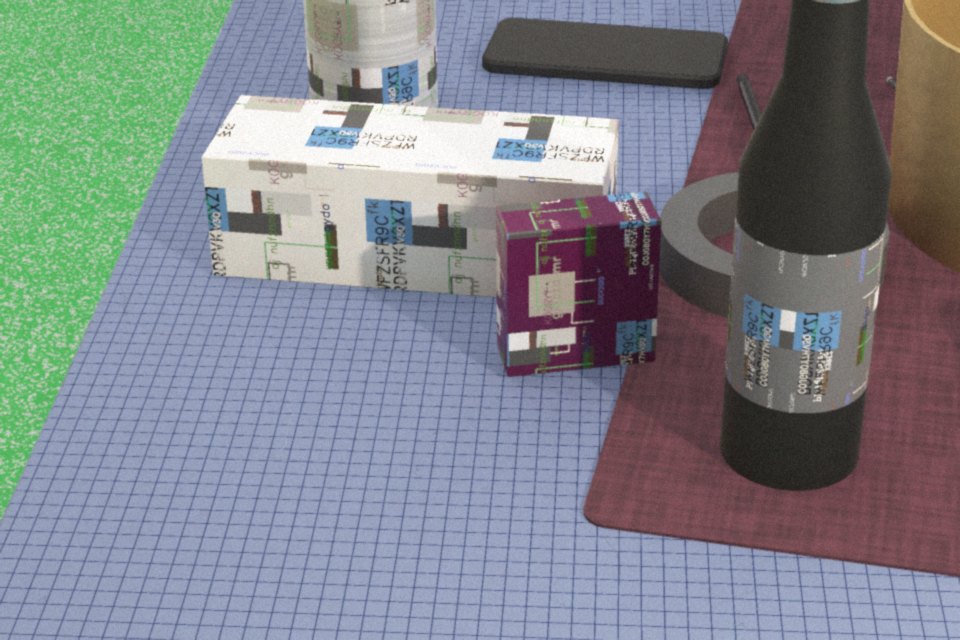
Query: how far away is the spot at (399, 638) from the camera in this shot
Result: 29.1 in
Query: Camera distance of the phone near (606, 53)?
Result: 46.1 in
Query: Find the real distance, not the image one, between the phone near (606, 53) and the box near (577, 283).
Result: 13.3 in
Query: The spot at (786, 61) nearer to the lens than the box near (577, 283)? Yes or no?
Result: yes
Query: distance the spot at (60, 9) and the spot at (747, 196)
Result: 94.2 in
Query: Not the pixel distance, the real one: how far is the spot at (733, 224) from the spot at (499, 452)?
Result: 8.9 in
